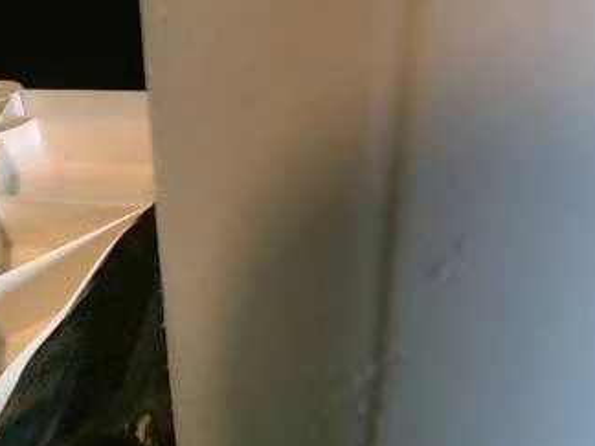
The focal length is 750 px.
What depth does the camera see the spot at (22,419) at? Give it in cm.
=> 6.3 cm
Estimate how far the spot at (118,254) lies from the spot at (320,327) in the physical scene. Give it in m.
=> 0.028 m
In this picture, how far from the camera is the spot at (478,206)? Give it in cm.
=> 5.2 cm
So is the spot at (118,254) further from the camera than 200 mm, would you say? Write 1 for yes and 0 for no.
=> 0
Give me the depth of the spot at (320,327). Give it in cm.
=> 5.7 cm
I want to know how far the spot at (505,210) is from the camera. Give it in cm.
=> 5.2 cm
